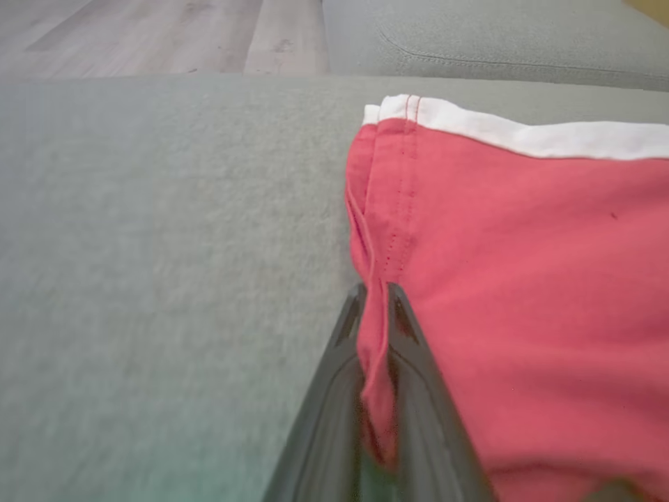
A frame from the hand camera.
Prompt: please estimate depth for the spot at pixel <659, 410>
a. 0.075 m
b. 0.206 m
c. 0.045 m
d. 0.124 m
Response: a

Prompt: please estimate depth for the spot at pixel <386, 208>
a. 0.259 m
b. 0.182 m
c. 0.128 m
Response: c

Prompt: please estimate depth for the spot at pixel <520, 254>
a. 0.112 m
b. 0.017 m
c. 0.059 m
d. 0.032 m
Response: a

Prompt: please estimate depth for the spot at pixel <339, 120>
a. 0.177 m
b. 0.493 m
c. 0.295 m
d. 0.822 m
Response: a

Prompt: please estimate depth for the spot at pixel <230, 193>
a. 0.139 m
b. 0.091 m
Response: a

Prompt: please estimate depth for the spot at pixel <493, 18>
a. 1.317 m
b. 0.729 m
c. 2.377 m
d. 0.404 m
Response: d

